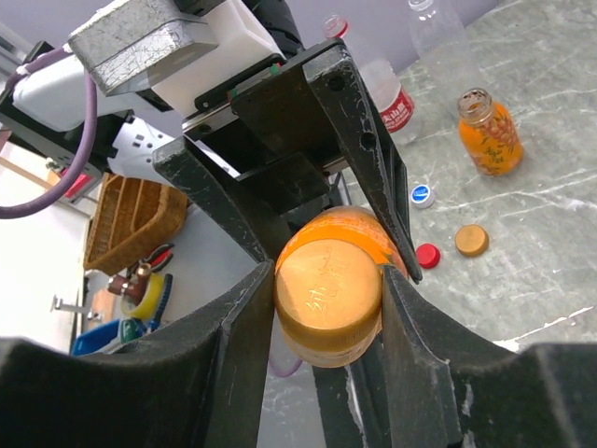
**Question:** How much farther from the camera is the surface at (103, 196) than the surface at (369, 273)?
**Answer:** The front-to-back separation from the surface at (369, 273) back to the surface at (103, 196) is 102 cm.

**Question:** How much more distant than the surface at (476, 46) is the surface at (49, 279)?
**Answer:** The depth of the surface at (49, 279) exceeds that of the surface at (476, 46) by 229 cm.

**Question:** Depth of the surface at (217, 182) from the viewer?
**Answer:** Along the camera's viewing axis, the surface at (217, 182) is 21 cm out.

